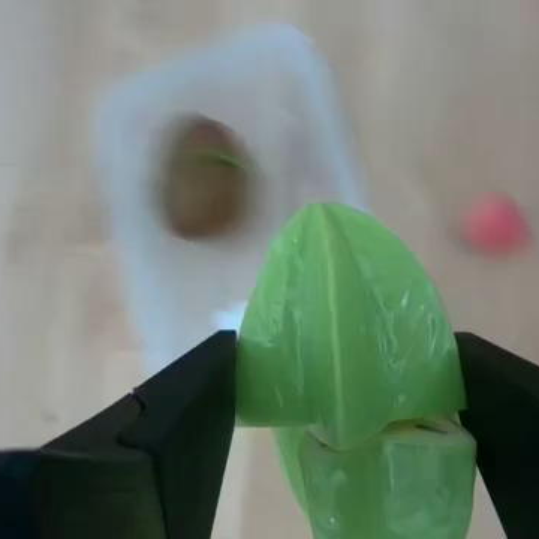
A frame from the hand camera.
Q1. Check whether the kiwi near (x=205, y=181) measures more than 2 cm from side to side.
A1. yes

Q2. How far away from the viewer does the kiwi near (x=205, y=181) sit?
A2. approx. 25 cm

